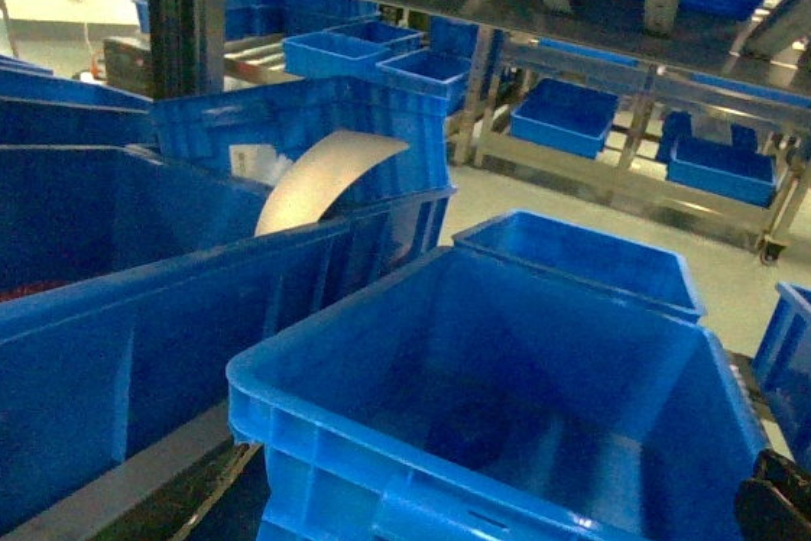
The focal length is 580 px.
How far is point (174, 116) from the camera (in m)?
0.782
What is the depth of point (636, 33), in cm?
86.9
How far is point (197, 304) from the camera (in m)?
0.461
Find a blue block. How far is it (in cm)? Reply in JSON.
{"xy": [644, 275], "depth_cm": 102.8}
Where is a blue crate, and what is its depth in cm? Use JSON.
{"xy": [480, 411], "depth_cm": 57.5}
